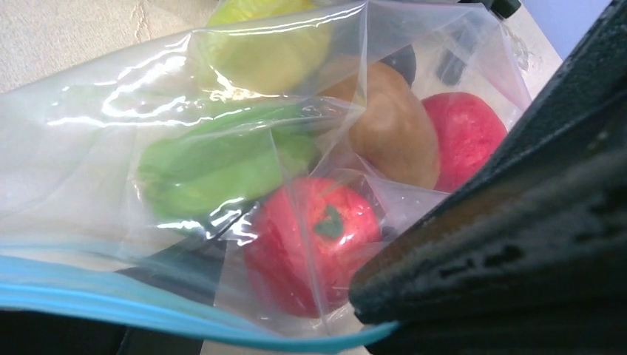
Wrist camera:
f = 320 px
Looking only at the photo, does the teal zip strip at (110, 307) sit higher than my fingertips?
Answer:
no
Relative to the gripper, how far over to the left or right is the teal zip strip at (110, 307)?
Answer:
left: 1.4 inches
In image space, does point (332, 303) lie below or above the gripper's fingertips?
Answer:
below
